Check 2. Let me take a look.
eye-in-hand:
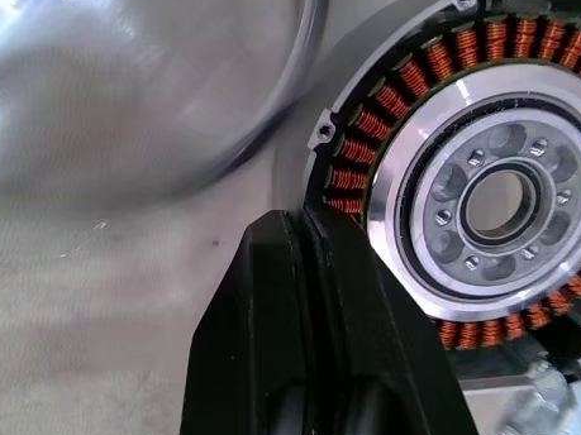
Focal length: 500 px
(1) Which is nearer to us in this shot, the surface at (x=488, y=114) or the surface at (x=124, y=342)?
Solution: Closer: the surface at (x=488, y=114)
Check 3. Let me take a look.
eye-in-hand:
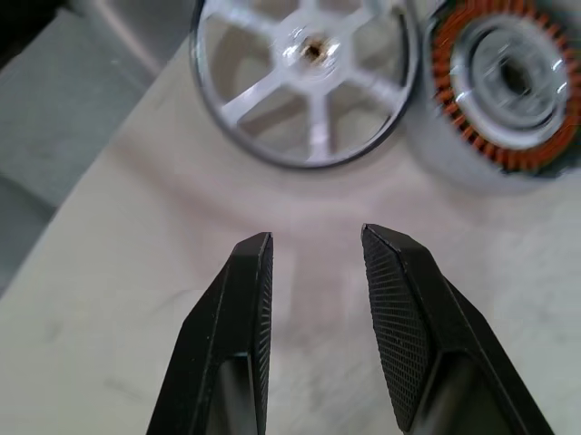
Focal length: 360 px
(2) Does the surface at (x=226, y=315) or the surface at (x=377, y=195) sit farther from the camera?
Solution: The surface at (x=377, y=195), it's more distant.
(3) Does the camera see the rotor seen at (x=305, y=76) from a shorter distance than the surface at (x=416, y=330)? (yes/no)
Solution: no
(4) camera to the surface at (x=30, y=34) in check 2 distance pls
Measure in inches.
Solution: It's roughly 3.8in from the lens.
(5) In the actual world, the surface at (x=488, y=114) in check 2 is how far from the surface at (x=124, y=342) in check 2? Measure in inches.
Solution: Around 4.0in, point to point.
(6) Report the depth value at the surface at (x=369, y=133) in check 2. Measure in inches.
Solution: I'd estimate 3.8in.
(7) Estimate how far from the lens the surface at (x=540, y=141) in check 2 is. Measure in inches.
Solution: The depth is 4.3in.
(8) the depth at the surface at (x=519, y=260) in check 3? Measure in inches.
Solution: About 6.6in from the camera.
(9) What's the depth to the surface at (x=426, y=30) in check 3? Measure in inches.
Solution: About 6.0in.
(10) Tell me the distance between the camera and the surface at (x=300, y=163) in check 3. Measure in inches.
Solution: That's 6.1in.
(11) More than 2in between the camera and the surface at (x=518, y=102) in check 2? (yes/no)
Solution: yes
